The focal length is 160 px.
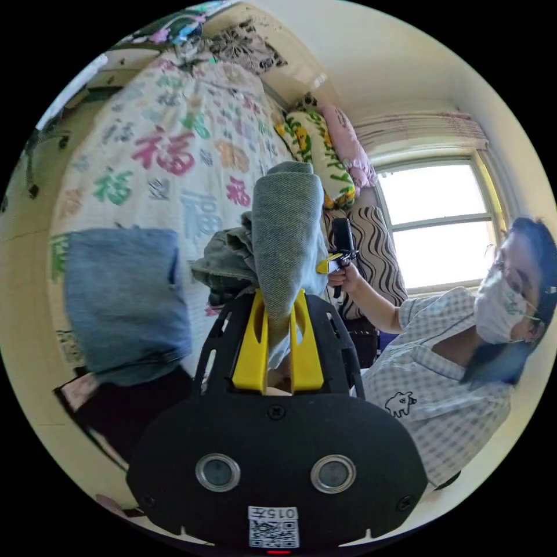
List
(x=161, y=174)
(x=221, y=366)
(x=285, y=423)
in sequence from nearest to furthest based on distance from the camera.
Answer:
(x=285, y=423), (x=221, y=366), (x=161, y=174)

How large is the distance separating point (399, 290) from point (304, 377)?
5.005 feet

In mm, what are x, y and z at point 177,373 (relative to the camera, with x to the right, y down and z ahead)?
(-188, 162, 233)

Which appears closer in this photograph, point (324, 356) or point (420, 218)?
point (324, 356)

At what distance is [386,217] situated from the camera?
1491 millimetres

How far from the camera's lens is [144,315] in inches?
9.29

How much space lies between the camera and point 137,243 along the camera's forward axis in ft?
0.73

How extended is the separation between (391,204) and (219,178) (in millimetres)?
1891

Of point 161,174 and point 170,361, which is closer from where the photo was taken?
point 170,361

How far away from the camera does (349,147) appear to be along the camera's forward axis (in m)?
0.95

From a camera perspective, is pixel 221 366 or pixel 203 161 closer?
pixel 221 366

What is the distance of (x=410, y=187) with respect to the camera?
132.1 centimetres

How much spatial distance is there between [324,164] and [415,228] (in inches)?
50.05

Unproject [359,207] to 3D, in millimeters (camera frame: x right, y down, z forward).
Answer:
(762, -747, 1371)

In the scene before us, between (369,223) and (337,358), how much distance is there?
1543 mm

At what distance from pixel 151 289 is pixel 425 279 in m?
2.22

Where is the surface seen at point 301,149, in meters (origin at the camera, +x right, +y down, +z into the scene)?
(0.159, -1.045, 1.006)

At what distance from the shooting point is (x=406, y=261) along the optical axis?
5.004 ft

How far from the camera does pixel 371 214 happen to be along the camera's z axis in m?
1.27

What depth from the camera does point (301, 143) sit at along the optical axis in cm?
97.2

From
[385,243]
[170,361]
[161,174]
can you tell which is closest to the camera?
[170,361]

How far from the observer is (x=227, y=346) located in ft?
0.25

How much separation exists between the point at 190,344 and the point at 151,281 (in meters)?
0.16
